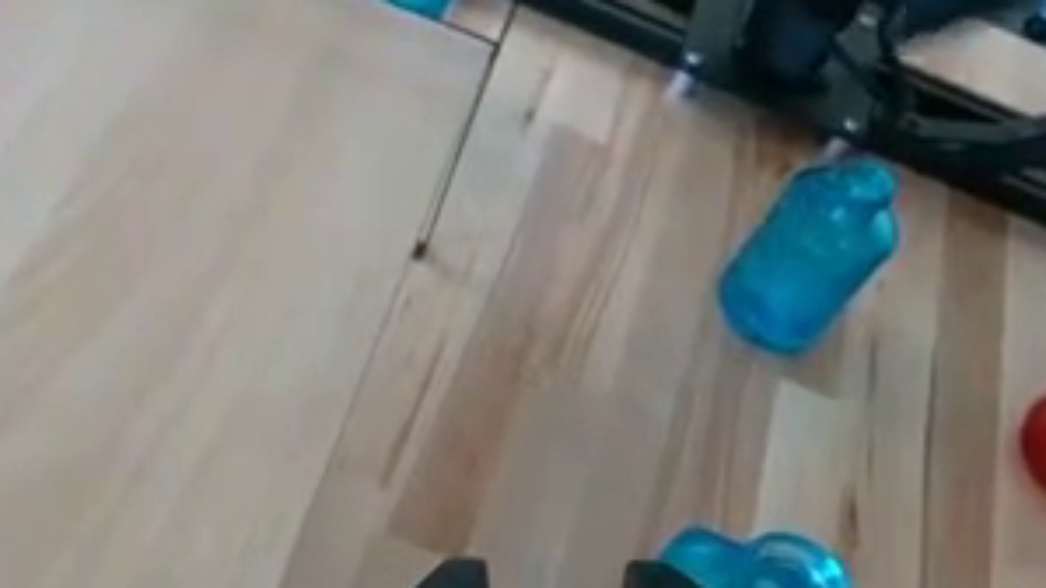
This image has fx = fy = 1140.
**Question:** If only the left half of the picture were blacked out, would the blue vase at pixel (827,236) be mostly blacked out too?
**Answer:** no

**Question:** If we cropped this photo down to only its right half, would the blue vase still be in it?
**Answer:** yes

